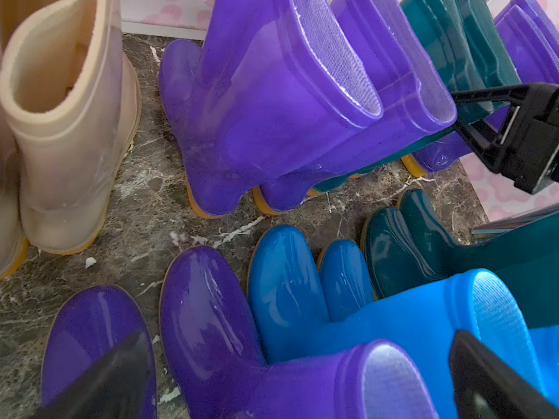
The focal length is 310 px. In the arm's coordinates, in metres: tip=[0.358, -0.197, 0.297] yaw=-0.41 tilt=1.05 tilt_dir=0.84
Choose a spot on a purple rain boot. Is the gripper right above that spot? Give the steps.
Purple rain boot: pixel (351, 398)
Spot straight below the gripper: (168, 348)
Gap right in the image ≈ 0.037 m
Gap up in the image ≈ -0.017 m
Image right, in the arm's axes = (cos(yaw), sin(yaw)) = (cos(-0.41), sin(-0.41)) = (0.917, -0.399)
Image up, in the arm's axes = (-sin(yaw), cos(yaw)) = (0.399, 0.917)
Move = gap right * image right + gap up * image up = 0.037 * (0.917, -0.399) + (-0.017) * (0.399, 0.917) = (0.027, -0.030) m
Target = tip + move = (0.358, -0.197) + (0.027, -0.030) = (0.385, -0.227) m
Length of the move = sqrt(0.027^2 + (-0.030)^2) = 0.040 m
Lined up (within 0.02 m)? 0.040 >= 0.02, so no
